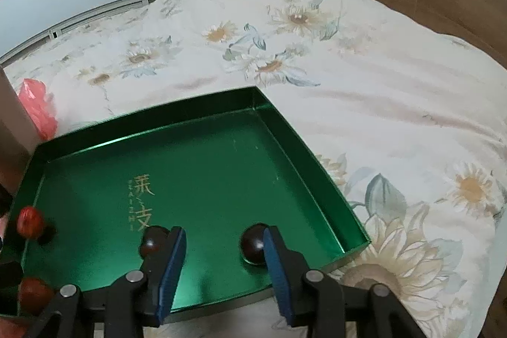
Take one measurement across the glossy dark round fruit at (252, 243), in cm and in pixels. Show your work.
True size ≈ 2.7 cm
Edge pixels: (251, 264), (254, 224)
Size in pixels = √((254 - 251)² + (264 - 224)²) = 40 px
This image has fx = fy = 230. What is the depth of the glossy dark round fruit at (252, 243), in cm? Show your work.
Depth = focal length × true size / size in pixels = 230 × 2.7 / 40 = 15.5 cm
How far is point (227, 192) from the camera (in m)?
0.20
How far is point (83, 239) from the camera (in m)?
0.17
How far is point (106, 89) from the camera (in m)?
0.35
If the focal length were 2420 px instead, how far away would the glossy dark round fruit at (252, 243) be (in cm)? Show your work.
Depth = focal length × true size / size in pixels = 2420 × 2.7 / 40 = 163.3 cm
